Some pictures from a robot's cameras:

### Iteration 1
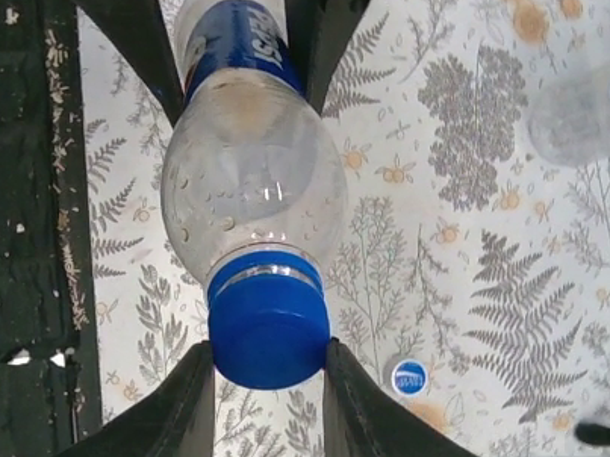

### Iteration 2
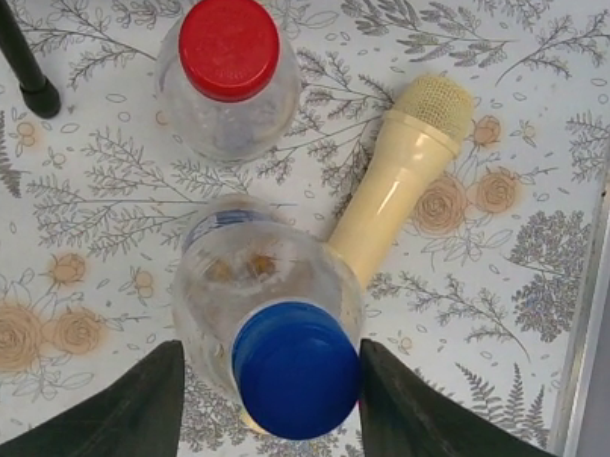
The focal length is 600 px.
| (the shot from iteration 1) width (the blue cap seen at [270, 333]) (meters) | 0.030 |
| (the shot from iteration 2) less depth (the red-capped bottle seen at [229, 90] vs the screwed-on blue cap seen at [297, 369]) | screwed-on blue cap |
